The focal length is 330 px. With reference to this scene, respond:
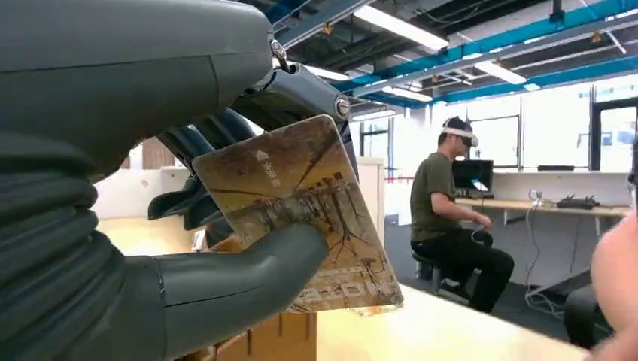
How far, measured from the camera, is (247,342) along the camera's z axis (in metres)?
0.28
